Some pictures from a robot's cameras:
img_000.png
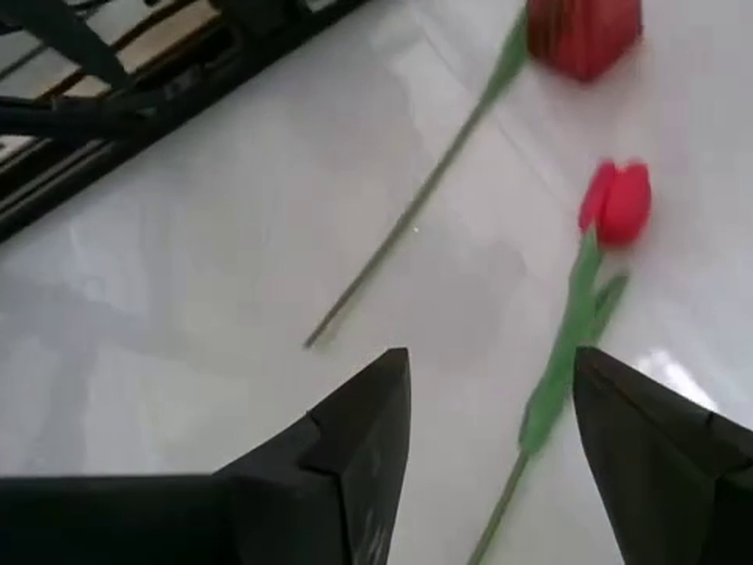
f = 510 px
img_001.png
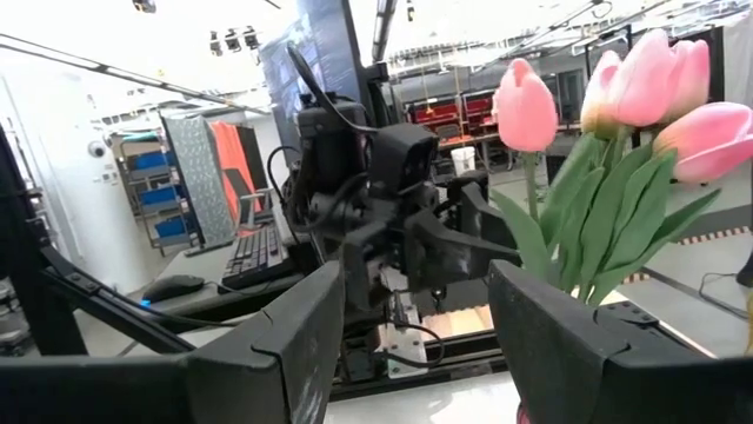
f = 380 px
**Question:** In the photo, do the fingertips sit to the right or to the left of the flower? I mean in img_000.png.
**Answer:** left

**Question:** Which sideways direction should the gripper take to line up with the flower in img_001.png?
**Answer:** right

